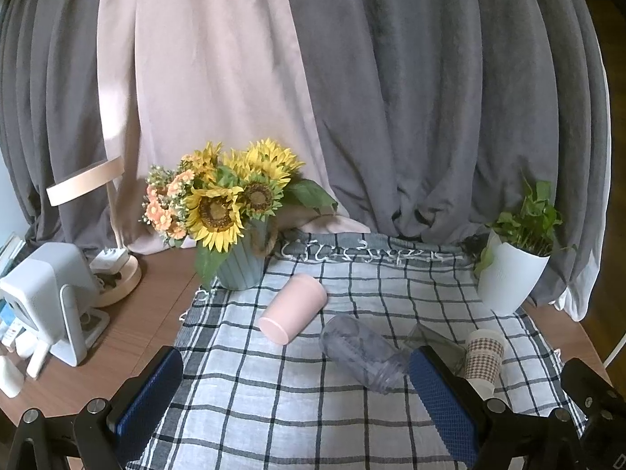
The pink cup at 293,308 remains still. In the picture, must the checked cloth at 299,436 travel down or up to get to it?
up
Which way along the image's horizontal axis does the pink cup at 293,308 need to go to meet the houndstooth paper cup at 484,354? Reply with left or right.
right
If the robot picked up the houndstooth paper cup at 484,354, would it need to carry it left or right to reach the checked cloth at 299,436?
left
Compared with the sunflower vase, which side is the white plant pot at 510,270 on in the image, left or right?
right
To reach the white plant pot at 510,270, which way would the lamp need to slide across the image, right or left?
right
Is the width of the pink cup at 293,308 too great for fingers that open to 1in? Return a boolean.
True
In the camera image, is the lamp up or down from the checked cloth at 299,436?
up
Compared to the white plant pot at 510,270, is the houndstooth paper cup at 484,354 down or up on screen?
down
